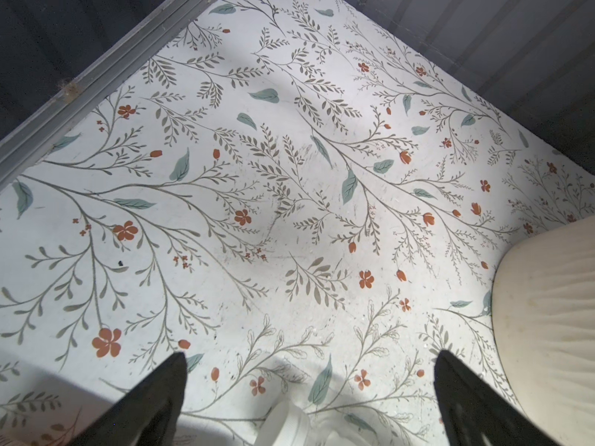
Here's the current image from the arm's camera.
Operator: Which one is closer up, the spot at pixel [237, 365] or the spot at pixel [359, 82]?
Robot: the spot at pixel [237, 365]
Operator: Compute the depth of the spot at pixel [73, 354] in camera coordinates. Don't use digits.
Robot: seven inches
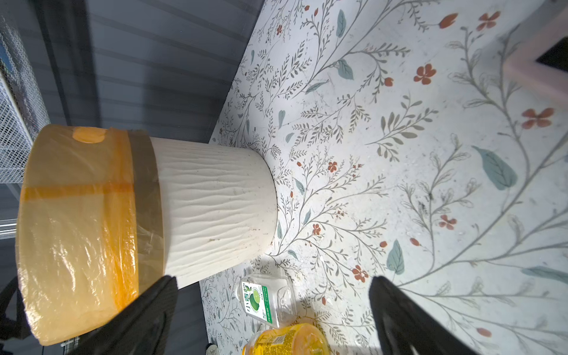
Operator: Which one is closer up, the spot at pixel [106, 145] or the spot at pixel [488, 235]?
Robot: the spot at pixel [488, 235]
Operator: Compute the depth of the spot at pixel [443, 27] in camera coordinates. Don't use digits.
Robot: seven inches
